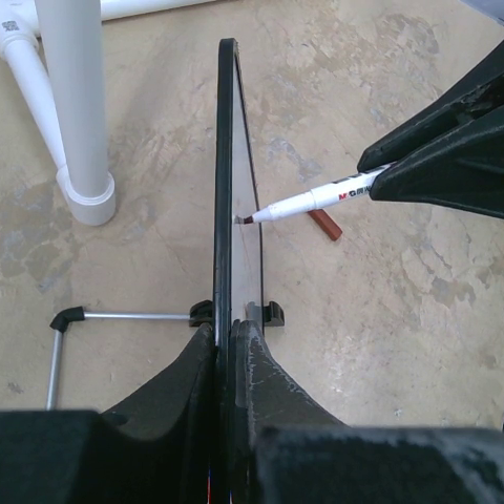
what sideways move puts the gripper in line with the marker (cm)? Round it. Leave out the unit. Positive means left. -5
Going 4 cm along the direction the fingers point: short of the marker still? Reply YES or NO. YES
